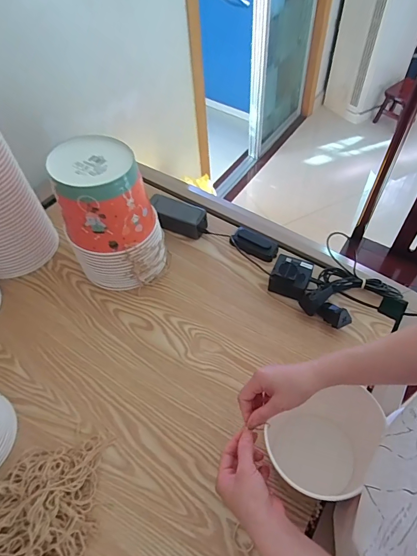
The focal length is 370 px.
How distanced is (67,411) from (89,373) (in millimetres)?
67

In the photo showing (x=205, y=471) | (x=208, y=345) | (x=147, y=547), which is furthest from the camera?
(x=208, y=345)

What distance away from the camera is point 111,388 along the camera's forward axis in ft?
2.13

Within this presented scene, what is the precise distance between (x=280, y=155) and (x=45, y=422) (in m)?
1.95

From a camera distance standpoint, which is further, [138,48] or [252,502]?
[138,48]

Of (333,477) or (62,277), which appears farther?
(62,277)

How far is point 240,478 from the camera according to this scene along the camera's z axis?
414mm

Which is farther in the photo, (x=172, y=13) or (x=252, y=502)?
(x=172, y=13)

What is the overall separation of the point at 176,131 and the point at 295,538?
1456mm

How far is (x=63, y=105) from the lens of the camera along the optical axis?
1.73 m

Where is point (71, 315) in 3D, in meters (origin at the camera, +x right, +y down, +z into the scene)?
(-0.245, 0.075, 0.744)

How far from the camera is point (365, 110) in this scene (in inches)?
97.36

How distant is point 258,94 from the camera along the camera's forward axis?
2137mm

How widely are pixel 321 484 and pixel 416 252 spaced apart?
95.3cm

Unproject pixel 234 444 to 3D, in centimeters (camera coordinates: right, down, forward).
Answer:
(3.6, 21.4, 46.1)

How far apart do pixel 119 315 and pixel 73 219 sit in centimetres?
19.4

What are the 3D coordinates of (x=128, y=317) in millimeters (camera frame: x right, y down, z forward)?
(-142, 79, 735)

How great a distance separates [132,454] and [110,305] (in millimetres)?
283

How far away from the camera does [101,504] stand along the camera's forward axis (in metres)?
0.54

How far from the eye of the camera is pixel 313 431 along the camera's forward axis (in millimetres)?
582

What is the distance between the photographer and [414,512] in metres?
0.27

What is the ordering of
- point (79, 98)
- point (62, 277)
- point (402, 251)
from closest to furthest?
point (62, 277), point (402, 251), point (79, 98)

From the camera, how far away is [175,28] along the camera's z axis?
1317 mm
